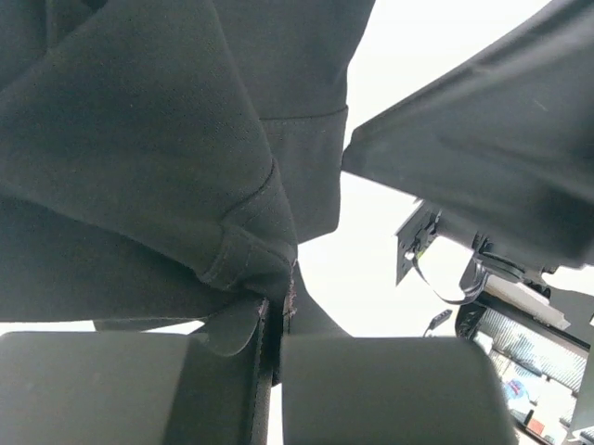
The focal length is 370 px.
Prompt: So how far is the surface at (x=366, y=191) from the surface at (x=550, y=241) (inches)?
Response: 9.0

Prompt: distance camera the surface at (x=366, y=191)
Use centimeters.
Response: 33.3

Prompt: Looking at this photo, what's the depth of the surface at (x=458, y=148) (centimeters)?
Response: 10.8

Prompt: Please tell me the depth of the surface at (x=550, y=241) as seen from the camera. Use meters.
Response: 0.106

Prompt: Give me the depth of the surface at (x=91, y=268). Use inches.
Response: 4.6

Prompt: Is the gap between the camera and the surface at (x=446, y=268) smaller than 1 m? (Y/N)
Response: Y

